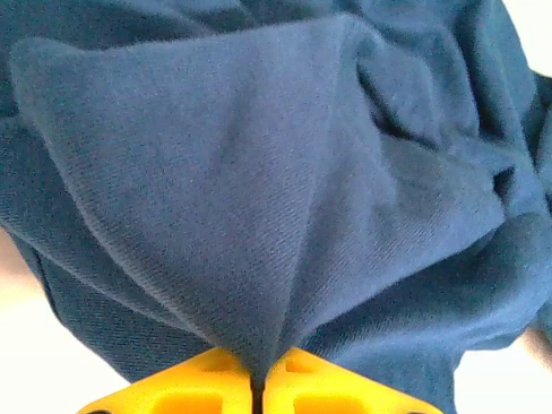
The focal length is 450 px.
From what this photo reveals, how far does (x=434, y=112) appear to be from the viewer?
243 mm

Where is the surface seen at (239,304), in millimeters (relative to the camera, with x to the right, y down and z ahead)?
(-7, 19, 88)

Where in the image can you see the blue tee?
(275, 188)

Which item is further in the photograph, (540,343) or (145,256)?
(540,343)

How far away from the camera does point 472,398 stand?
0.746ft

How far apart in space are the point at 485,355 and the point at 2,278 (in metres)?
0.227

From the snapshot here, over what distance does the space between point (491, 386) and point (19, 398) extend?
0.220 meters

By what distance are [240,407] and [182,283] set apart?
0.031 m

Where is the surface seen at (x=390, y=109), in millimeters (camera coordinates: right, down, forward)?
(57, -49, 224)

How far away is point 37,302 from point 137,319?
0.039 metres

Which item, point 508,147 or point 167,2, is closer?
point 167,2

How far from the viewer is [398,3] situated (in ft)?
0.825

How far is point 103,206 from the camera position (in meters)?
0.092

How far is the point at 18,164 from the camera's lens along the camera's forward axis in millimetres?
125

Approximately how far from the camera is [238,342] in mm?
84

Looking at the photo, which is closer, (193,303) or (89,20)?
(193,303)

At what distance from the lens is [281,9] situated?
0.685 ft

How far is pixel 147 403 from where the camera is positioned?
0.218ft
